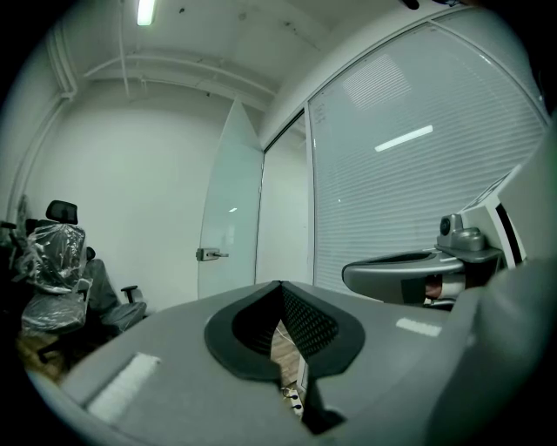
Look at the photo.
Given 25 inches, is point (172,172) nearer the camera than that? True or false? false
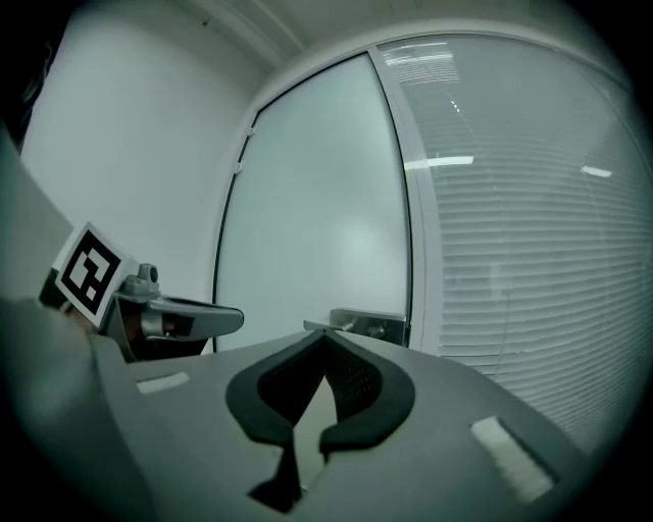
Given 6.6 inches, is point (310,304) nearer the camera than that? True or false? false
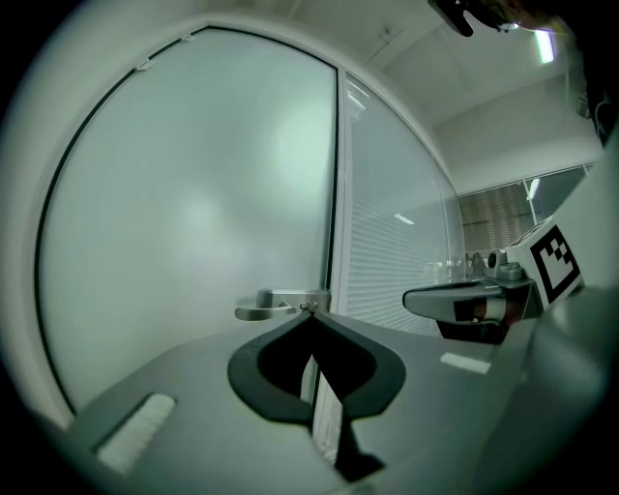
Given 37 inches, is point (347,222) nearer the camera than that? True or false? true
